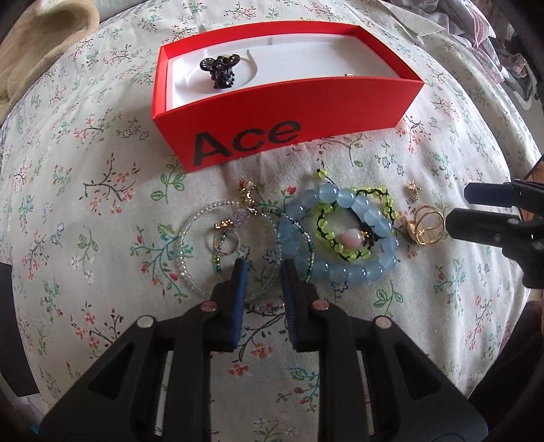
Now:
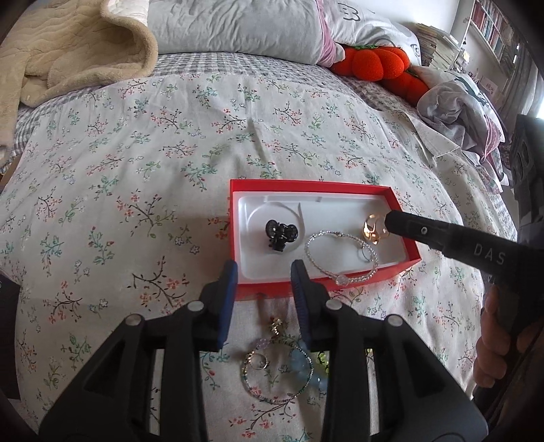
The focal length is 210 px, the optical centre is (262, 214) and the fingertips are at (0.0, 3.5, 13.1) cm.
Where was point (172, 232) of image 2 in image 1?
[120, 127]
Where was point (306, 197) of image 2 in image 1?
[254, 42]
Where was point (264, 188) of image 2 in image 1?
[202, 44]
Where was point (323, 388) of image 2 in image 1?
[338, 283]
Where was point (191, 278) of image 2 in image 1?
[141, 164]
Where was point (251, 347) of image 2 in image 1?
[218, 222]
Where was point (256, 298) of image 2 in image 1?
[218, 165]
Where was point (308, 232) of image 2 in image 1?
[262, 69]
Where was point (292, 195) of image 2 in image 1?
[237, 43]
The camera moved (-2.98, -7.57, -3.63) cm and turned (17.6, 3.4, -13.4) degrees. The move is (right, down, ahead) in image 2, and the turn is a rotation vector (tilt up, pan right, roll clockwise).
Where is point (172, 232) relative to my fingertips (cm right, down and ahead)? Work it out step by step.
Match in image 1: (120, 127)
Lens distortion: too large to triangulate
Depth by eye ≈ 19.3 cm
Right of the camera ≈ -8.9 cm
Down from the camera ≈ 1.7 cm
From the fingertips = (right, down, depth) - fingertips = (-8.9, 1.7, 19.3) - (0.0, 3.5, 13.1) = (-8.9, -1.8, 6.2) cm
Between the fingers? no
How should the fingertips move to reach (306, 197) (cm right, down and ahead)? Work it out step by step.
Match in image 1: (254, 42)
Lens distortion: too large to triangulate
Depth by eye ≈ 19.7 cm
Right of the camera = (x - centre x) * depth / focal length = (306 - 262) * 19.7 / 210 = 4.1 cm
Down from the camera = (y - centre y) * depth / focal length = (197 - 214) * 19.7 / 210 = -1.6 cm
From the fingertips = (right, down, depth) - fingertips = (4.1, -1.6, 19.7) - (0.0, 3.5, 13.1) = (4.1, -5.1, 6.6) cm
Between the fingers? no
